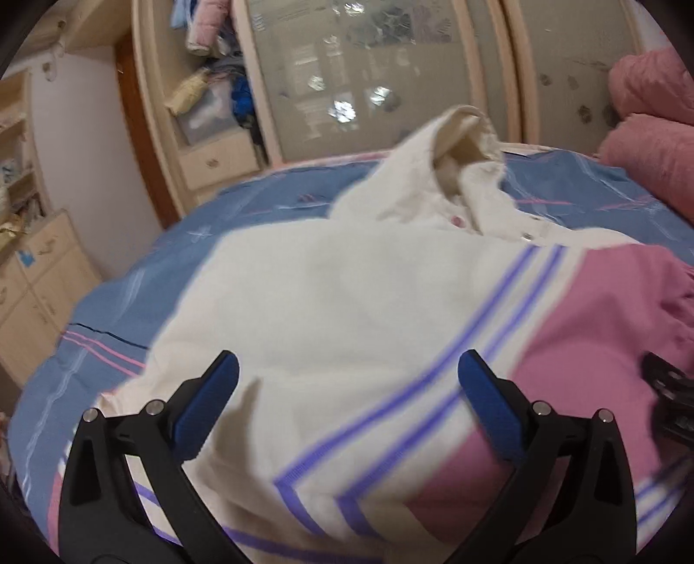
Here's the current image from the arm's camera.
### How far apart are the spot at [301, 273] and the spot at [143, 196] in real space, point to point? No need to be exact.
Approx. 238 centimeters.

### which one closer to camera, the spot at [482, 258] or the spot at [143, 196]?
The spot at [482, 258].

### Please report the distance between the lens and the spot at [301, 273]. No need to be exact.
Approx. 16 centimeters.

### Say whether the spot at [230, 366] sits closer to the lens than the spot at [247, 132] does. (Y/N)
Y.

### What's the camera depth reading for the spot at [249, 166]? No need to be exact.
Approx. 104 centimeters.

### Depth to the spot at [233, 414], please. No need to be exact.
Approx. 10 centimeters.

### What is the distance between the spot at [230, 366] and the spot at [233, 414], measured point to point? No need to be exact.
Approx. 3 centimeters.

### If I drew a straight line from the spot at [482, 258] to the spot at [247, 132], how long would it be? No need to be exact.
Approx. 111 centimeters.

